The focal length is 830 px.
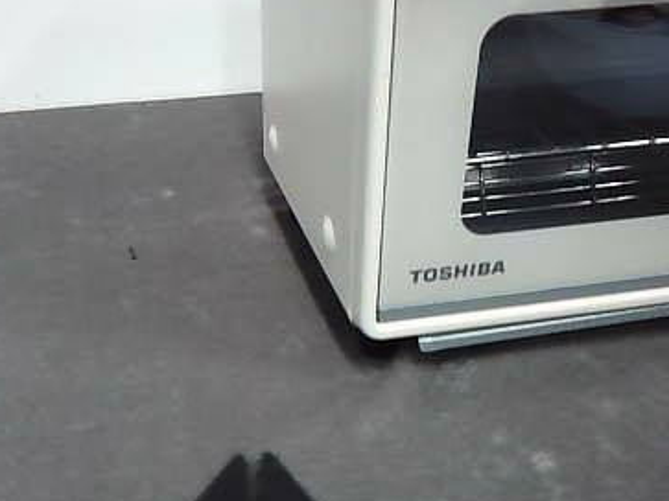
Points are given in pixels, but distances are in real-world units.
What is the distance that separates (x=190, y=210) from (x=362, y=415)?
226 millimetres

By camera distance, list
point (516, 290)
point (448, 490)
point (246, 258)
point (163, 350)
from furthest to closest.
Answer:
point (246, 258) > point (163, 350) > point (516, 290) > point (448, 490)

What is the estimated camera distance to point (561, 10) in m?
0.31

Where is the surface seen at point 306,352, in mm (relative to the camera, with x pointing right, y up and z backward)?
(-13, -49, -395)

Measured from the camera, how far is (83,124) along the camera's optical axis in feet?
2.20

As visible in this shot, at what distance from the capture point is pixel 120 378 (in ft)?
1.22

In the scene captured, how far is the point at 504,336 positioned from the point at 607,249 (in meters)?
0.06

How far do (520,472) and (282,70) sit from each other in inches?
9.26

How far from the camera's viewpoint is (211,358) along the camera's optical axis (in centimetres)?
39.0

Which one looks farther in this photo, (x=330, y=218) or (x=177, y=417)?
(x=330, y=218)

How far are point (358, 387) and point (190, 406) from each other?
0.07 meters

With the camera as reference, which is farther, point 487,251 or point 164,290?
point 164,290

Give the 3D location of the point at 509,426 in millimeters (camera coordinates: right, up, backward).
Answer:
(72, -73, -353)

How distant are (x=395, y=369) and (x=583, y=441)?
0.09 meters

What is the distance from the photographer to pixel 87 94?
706 millimetres

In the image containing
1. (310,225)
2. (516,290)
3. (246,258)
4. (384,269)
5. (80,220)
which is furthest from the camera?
(80,220)

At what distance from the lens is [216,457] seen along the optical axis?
1.080 ft

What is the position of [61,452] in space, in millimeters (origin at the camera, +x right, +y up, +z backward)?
(-110, -82, -329)

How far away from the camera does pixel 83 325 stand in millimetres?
411

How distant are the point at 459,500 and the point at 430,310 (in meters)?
0.08

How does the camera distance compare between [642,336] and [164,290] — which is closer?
[642,336]

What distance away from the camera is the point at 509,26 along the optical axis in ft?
1.01

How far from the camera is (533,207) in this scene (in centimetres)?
35.0
